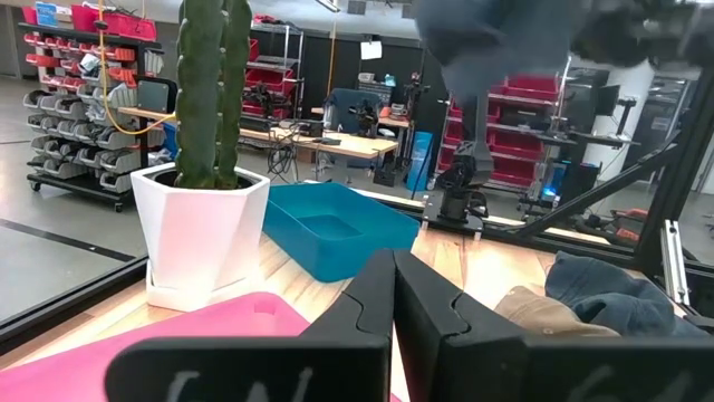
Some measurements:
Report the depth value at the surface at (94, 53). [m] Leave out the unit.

2.57

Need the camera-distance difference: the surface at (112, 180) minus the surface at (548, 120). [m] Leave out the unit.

-1.39

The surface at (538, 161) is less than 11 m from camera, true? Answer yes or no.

Yes

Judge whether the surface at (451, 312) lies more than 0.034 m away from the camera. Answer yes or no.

Yes

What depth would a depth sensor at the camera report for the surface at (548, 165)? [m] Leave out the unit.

4.37

